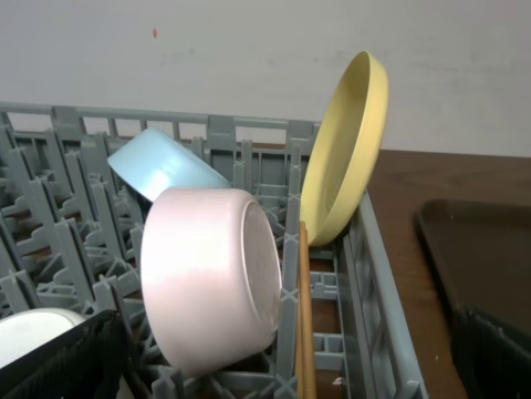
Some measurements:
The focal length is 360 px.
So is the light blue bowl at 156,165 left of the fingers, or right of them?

left

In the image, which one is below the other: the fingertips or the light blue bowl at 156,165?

the fingertips

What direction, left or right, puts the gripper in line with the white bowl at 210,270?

left

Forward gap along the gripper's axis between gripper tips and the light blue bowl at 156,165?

20.7 centimeters

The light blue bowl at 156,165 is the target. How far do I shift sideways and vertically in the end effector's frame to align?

10.6 centimeters left / 3.2 centimeters down

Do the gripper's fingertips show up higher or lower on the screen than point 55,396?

higher

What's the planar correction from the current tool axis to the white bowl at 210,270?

3.6 centimeters left / 3.7 centimeters down

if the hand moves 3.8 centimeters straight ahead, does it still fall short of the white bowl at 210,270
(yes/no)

yes

